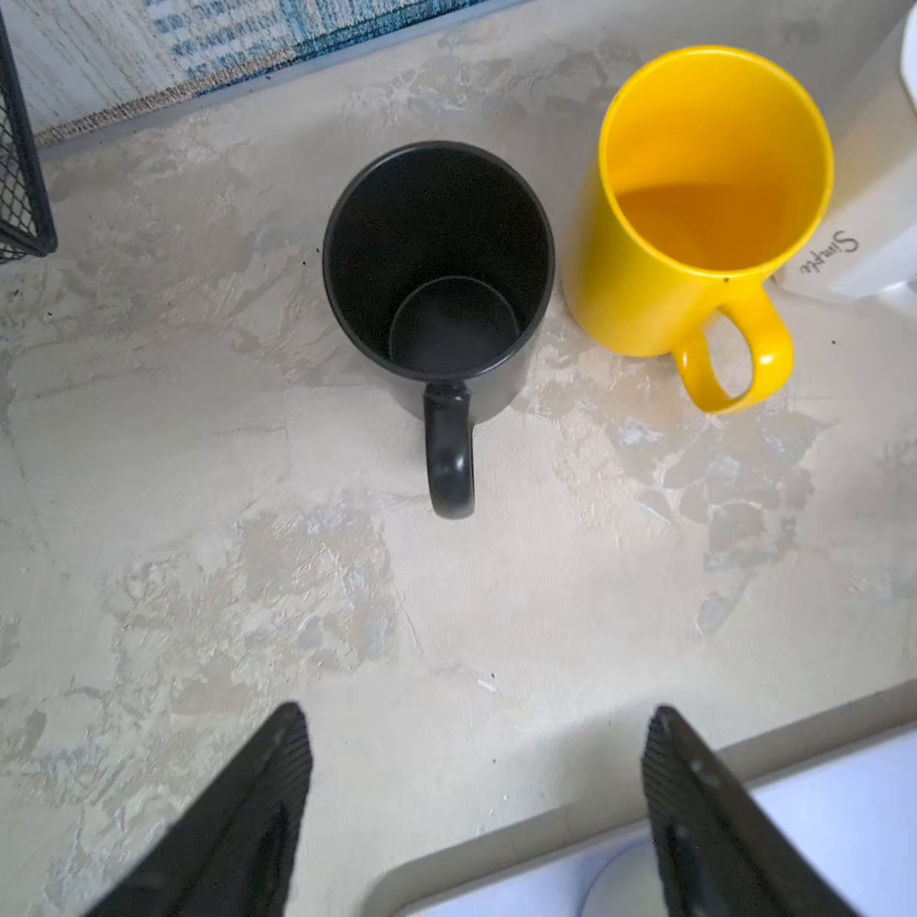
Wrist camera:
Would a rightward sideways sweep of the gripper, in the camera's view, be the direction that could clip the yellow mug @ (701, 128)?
yes
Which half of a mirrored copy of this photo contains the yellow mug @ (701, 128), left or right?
left
